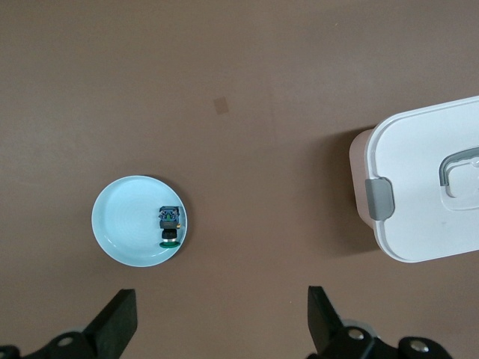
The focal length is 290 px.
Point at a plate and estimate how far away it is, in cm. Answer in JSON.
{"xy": [125, 221], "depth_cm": 57.4}
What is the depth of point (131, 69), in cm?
53.5
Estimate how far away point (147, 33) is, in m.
0.53
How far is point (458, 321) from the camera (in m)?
0.64
